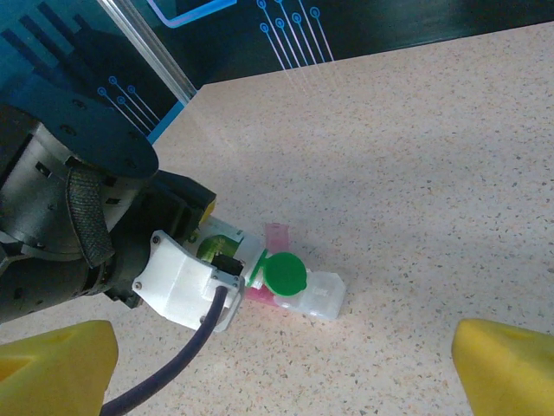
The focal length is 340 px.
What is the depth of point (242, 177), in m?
0.502
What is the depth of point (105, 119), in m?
0.164
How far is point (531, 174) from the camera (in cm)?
29.2
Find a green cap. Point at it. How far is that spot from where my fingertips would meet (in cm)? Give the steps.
Where the fingertips would meet: pixel (283, 337), depth ~ 9.3 cm
Green cap: pixel (286, 275), depth ~ 28.3 cm
Ahead = object depth - fingertip depth = 28.3 - 9.3 = 19.0 cm
Right of the fingertips ~ 0.5 cm
Down from the fingertips ~ 1.8 cm
Total distance = sqrt(ahead**2 + right**2 + down**2) = sqrt(19.0**2 + 0.5**2 + 1.8**2) = 19.1 cm
